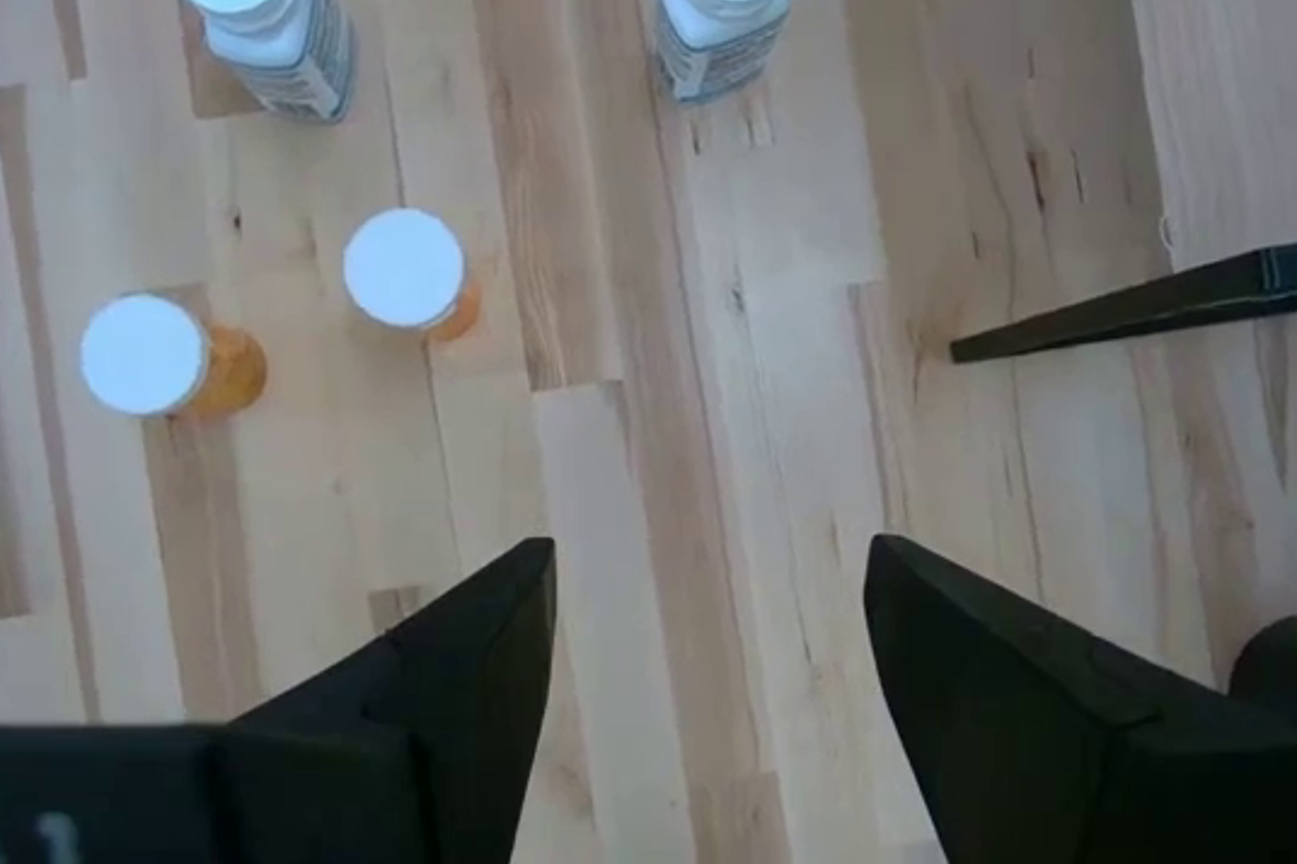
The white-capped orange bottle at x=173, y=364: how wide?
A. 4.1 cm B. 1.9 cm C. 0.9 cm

A.

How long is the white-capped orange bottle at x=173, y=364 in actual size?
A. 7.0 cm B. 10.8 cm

A.

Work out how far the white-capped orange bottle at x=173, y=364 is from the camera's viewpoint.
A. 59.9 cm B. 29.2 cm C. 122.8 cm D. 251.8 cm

B.

